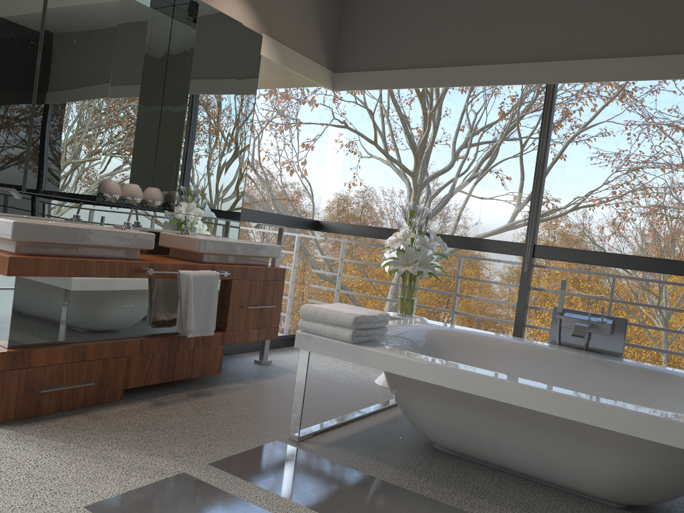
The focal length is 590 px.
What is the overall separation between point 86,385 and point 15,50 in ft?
5.31

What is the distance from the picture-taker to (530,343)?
335 centimetres

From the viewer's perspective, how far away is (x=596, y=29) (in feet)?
12.8

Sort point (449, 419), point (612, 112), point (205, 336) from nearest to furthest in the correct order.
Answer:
point (449, 419) → point (205, 336) → point (612, 112)

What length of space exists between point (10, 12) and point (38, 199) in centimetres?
88

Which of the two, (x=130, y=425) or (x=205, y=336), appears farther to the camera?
(x=205, y=336)

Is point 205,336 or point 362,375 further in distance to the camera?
point 362,375

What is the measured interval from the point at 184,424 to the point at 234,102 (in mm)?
2237

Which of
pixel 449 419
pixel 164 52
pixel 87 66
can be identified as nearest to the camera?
pixel 449 419

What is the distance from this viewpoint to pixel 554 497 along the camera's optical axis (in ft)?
8.08

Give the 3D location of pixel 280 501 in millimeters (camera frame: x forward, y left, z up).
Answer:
(2101, 219, -892)

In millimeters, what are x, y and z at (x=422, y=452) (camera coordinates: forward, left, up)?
(2797, -380, -954)

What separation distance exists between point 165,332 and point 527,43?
10.1 feet

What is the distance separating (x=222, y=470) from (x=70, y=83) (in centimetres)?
208

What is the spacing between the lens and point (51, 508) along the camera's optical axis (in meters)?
1.85

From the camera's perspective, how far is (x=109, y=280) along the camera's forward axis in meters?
2.91

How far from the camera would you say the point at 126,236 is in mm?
2976

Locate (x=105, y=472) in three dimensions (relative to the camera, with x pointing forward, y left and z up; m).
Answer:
(2.16, 0.86, -0.81)

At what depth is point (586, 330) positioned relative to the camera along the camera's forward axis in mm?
3134

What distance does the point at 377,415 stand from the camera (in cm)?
331

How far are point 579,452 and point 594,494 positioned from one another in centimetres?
25

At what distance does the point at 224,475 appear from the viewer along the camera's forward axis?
226cm

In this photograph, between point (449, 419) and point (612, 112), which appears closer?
point (449, 419)
